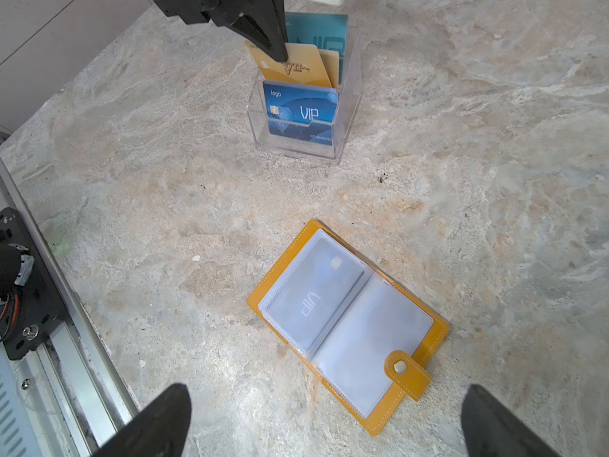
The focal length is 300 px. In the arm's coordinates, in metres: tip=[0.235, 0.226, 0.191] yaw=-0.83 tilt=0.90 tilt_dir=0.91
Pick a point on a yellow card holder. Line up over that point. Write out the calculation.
Yellow card holder: pixel (404, 367)
Spot straight below the gripper: (360, 383)
Offset right in the picture: about 0.035 m
Offset up in the picture: about 0.011 m
Picture right, in the arm's axes = (cos(yaw), sin(yaw)) = (cos(-0.83), sin(-0.83)) = (0.675, -0.738)
Picture up, in the arm's axes = (-sin(yaw), cos(yaw)) = (0.738, 0.675)
Move = offset right * picture right + offset up * picture up = 0.035 * (0.675, -0.738) + 0.011 * (0.738, 0.675) = (0.032, -0.018) m
Goal = tip + move = (0.235, 0.226) + (0.032, -0.018) = (0.267, 0.208) m
Distance to move = sqrt(0.032^2 + (-0.018)^2) = 0.037 m
Lined up already (within 0.02 m)? 0.037 >= 0.02, so no
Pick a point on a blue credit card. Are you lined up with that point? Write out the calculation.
Blue credit card: pixel (312, 28)
Spot straight below the gripper: (360, 383)
Offset right in the picture: about -0.024 m
Offset up in the picture: about 0.319 m
Picture right, in the arm's axes = (cos(yaw), sin(yaw)) = (cos(-0.83), sin(-0.83)) = (0.675, -0.738)
Picture up, in the arm's axes = (-sin(yaw), cos(yaw)) = (0.738, 0.675)
Move = offset right * picture right + offset up * picture up = -0.024 * (0.675, -0.738) + 0.319 * (0.738, 0.675) = (0.219, 0.233) m
Goal = tip + move = (0.235, 0.226) + (0.219, 0.233) = (0.454, 0.459) m
Distance to move = sqrt(0.219^2 + 0.233^2) = 0.320 m
Lined up (within 0.02 m)? 0.320 >= 0.02, so no
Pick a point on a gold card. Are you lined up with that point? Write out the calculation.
Gold card: pixel (303, 71)
Spot straight below the gripper: (360, 383)
Offset right in the picture: about -0.037 m
Offset up in the picture: about 0.282 m
Picture right, in the arm's axes = (cos(yaw), sin(yaw)) = (cos(-0.83), sin(-0.83)) = (0.675, -0.738)
Picture up, in the arm's axes = (-sin(yaw), cos(yaw)) = (0.738, 0.675)
Move = offset right * picture right + offset up * picture up = -0.037 * (0.675, -0.738) + 0.282 * (0.738, 0.675) = (0.183, 0.218) m
Goal = tip + move = (0.235, 0.226) + (0.183, 0.218) = (0.418, 0.444) m
Distance to move = sqrt(0.183^2 + 0.218^2) = 0.285 m
Lined up (within 0.02 m)? 0.285 >= 0.02, so no
